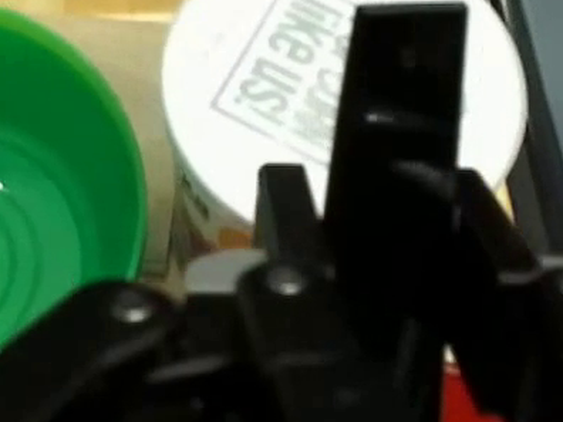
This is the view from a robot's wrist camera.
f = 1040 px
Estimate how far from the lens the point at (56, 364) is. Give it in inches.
4.2 inches
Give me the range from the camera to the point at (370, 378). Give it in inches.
4.0 inches
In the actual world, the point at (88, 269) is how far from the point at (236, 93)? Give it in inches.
3.3 inches
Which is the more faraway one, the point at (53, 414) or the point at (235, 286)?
The point at (235, 286)
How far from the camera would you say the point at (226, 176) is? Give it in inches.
8.5 inches
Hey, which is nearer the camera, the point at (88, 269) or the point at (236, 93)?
The point at (236, 93)
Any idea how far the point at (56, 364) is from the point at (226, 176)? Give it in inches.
4.4 inches
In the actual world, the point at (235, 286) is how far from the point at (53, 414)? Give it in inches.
1.4 inches
